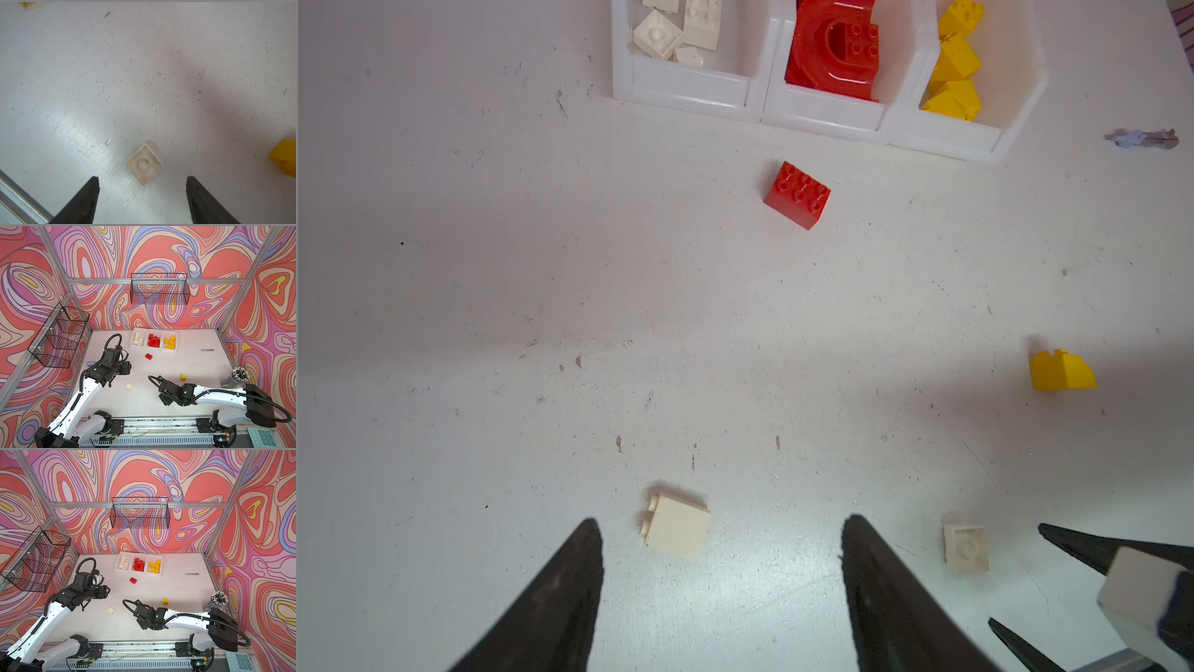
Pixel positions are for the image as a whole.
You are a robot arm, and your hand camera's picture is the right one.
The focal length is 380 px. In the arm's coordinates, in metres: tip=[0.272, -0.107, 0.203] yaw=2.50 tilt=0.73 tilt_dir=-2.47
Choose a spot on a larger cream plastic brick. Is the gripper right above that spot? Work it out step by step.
Larger cream plastic brick: pixel (678, 526)
Where the gripper would land: (659, 466)
Gap right in the image ≈ 0.013 m
Gap up in the image ≈ -0.035 m
Image right, in the arm's axes = (cos(yaw), sin(yaw)) = (cos(2.50), sin(2.50)) = (-0.801, 0.598)
Image up, in the arm's axes = (-sin(yaw), cos(yaw)) = (-0.598, -0.801)
Move = gap right * image right + gap up * image up = 0.013 * (-0.801, 0.598) + (-0.035) * (-0.598, -0.801) = (0.011, 0.036) m
New position = tip + move = (0.272, -0.107) + (0.011, 0.036) = (0.283, -0.071) m
Length of the move = sqrt(0.011^2 + 0.036^2) = 0.038 m
Lined up (within 0.02 m)? 0.038 >= 0.02, so no
